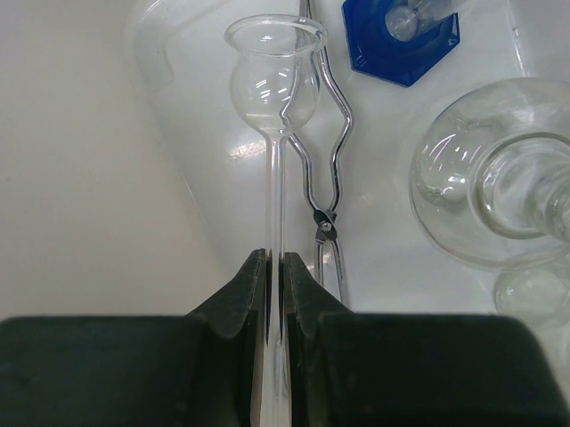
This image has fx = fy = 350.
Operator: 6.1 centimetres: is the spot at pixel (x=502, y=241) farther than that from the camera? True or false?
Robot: true
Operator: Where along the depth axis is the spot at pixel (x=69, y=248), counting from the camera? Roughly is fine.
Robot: I'd estimate 22 centimetres.
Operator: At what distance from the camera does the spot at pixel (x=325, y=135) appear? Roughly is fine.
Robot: 19 centimetres.
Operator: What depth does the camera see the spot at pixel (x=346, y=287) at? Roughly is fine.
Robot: It's 21 centimetres away.
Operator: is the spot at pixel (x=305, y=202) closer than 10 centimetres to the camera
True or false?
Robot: false
